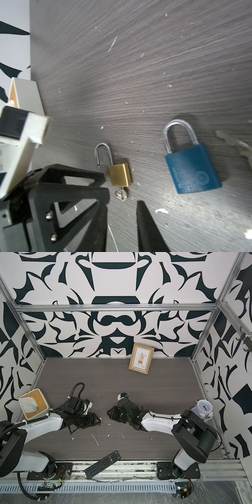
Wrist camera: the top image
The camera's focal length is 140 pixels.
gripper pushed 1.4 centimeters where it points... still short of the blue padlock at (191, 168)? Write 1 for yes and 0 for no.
1
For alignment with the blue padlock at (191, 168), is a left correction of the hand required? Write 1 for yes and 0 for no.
0
